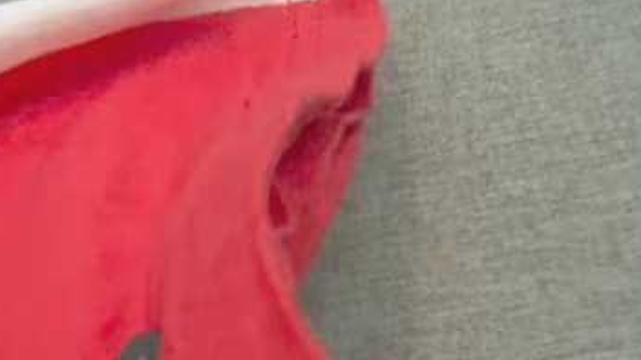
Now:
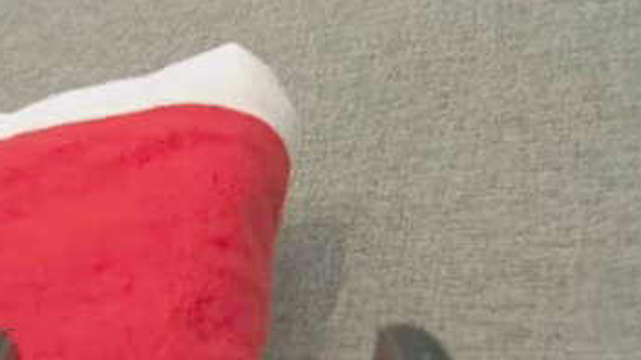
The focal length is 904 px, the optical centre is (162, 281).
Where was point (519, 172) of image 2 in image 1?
out of view
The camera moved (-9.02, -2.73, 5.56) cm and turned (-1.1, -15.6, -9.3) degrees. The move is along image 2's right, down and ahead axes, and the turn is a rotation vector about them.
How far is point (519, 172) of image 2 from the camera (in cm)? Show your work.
Same point in image 1: out of view, so can't triangulate
Depth: about 17.1 cm
